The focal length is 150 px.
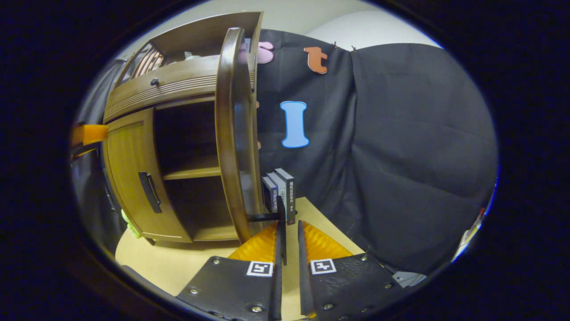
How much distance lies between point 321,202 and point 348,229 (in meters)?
0.339

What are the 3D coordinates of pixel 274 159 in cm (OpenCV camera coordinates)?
(-5.6, -2.4, 74.6)

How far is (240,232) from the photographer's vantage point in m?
0.117

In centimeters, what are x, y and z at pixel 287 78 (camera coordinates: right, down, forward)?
(1.0, -53.6, 66.4)

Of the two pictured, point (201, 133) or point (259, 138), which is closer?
point (201, 133)

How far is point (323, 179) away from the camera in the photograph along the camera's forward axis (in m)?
0.865

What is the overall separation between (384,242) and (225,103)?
99.0 centimetres

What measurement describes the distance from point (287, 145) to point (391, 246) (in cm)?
92.7

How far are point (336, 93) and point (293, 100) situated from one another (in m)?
0.300

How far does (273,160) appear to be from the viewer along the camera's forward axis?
2.445ft

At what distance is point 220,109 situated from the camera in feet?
0.298

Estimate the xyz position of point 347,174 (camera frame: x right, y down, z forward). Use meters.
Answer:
(0.414, 0.082, 0.897)

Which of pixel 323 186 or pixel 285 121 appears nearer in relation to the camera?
pixel 285 121

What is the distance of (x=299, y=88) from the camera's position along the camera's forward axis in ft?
2.304

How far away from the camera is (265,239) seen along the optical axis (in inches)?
3.97

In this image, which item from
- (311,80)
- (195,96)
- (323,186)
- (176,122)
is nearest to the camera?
(195,96)

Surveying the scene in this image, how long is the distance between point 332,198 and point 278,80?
909 millimetres

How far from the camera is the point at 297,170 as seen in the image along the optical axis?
0.795 m

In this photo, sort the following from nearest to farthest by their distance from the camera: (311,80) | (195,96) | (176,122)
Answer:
(195,96), (176,122), (311,80)

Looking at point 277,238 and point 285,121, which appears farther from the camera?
point 285,121

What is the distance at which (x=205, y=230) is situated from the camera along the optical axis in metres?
0.361

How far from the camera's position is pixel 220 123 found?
0.094m

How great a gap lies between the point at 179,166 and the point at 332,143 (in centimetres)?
78.1
